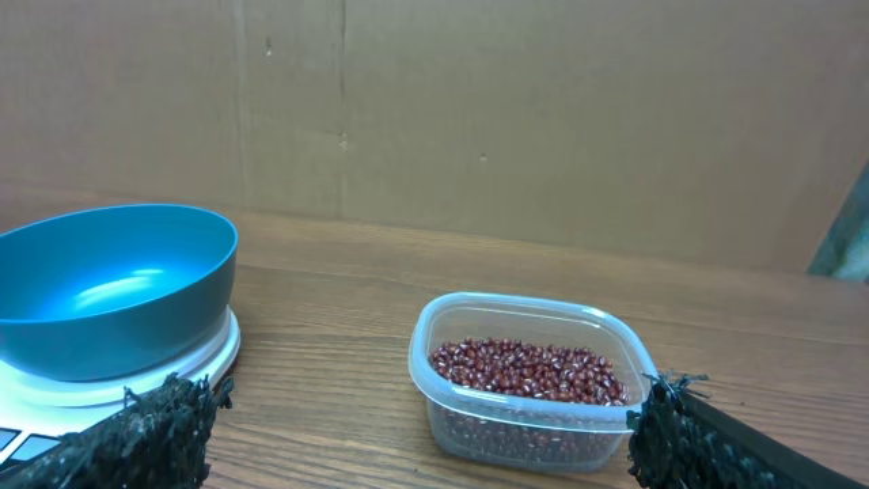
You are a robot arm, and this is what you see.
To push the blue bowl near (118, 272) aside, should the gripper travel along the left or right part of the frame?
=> left
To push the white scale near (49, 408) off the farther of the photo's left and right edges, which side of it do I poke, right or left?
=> left
